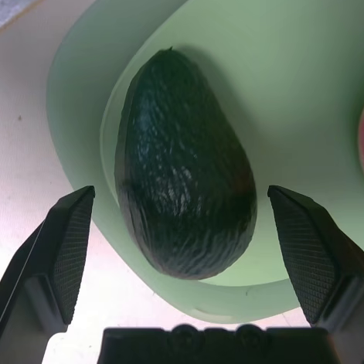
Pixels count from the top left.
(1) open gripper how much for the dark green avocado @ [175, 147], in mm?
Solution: approximately 58 millimeters
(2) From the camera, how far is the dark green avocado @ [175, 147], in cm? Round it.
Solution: approximately 11 centimeters
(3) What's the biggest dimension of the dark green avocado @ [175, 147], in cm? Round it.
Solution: approximately 9 centimeters
